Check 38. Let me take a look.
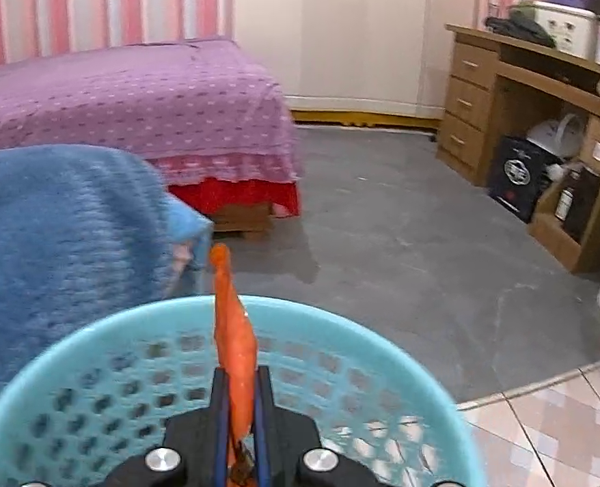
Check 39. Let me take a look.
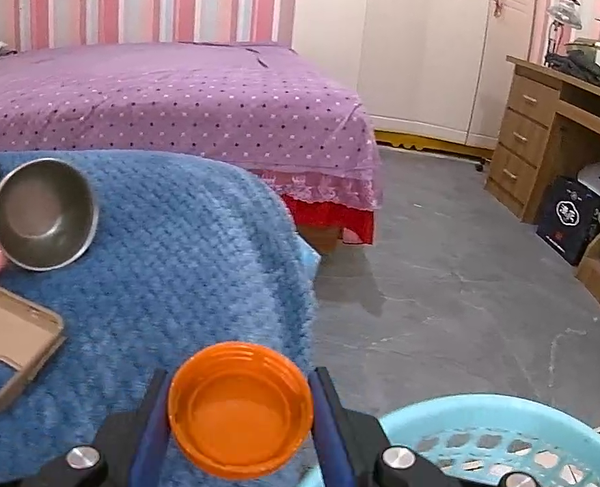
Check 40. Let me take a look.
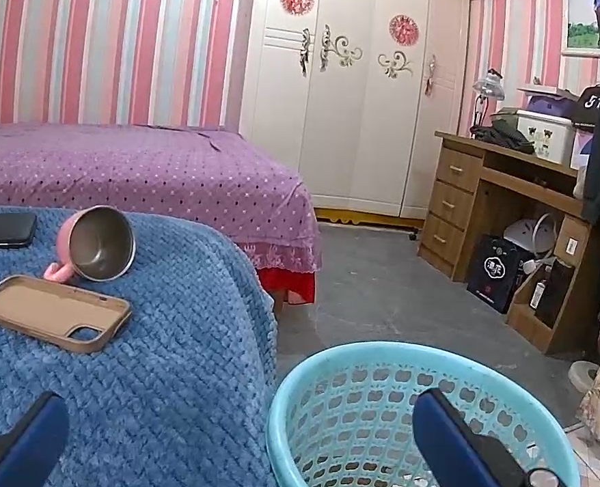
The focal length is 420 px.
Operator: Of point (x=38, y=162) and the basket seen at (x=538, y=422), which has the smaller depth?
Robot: The basket seen at (x=538, y=422).
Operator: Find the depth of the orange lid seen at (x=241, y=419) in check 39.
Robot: 0.4 feet.
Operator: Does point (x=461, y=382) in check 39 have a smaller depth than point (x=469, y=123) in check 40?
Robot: Yes.
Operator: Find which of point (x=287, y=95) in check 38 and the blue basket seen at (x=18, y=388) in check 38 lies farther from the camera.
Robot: Point (x=287, y=95) in check 38.
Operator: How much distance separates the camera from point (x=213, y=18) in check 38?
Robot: 8.5 feet.
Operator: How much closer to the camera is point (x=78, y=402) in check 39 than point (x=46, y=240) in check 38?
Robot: 0.4 feet.
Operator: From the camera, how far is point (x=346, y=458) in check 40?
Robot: 1.3 feet.
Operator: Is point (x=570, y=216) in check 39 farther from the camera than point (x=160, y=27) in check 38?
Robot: No.
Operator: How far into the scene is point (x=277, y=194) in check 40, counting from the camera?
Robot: 3.9 feet.
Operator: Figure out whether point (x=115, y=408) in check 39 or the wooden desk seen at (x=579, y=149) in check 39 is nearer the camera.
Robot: Point (x=115, y=408) in check 39.
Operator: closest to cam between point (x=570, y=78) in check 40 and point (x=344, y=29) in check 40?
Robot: Point (x=570, y=78) in check 40.
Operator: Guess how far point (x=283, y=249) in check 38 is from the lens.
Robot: 4.2 feet.
